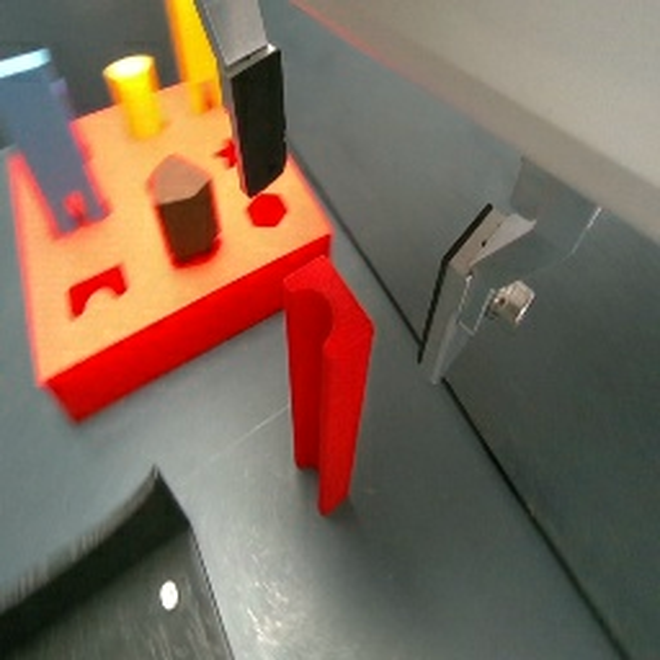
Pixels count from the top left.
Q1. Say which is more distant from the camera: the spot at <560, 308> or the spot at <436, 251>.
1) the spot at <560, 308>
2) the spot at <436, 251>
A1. 2

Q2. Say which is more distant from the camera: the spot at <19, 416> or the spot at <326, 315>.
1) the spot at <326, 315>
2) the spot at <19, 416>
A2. 2

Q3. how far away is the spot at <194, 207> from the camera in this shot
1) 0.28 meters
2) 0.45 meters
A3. 1

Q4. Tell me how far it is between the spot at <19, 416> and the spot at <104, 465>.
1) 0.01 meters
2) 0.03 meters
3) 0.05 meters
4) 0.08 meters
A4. 4

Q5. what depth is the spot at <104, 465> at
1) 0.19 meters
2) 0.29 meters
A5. 2

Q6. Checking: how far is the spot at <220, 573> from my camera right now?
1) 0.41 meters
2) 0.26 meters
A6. 2

